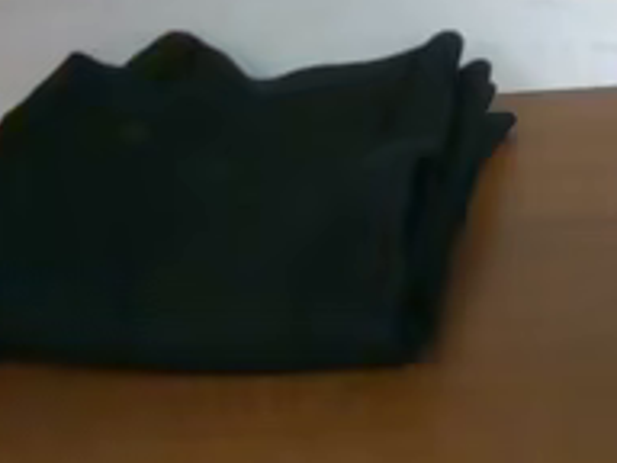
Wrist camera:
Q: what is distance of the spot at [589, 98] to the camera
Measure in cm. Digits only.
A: 59.5
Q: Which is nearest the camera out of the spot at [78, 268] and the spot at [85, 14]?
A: spot at [78, 268]
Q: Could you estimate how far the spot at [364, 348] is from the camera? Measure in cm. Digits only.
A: 41.5
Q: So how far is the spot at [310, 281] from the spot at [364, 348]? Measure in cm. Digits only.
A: 4.5
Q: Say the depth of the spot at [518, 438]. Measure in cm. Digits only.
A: 36.4
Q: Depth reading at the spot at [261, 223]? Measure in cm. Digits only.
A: 49.4
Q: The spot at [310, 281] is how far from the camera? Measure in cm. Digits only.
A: 44.7
